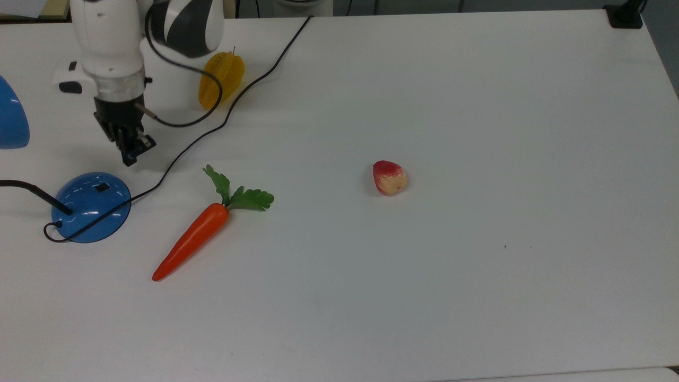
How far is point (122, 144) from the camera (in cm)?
81.9
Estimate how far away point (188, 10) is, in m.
0.679
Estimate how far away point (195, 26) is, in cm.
68.4
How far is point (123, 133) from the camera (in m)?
0.793
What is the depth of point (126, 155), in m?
0.853
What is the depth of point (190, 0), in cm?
68.1
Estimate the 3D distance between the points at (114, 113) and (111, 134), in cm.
9.2
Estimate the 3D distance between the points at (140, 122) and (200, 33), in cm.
19.7
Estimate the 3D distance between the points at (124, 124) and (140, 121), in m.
0.028
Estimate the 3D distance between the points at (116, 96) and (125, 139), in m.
0.120
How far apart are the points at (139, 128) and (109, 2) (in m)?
0.236
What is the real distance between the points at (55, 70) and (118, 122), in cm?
11.0
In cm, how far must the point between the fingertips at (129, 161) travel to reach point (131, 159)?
2.4
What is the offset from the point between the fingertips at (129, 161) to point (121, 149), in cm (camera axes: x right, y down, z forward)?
-0.1, -2.0, -3.1
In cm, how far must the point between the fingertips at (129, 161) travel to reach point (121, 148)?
3.7
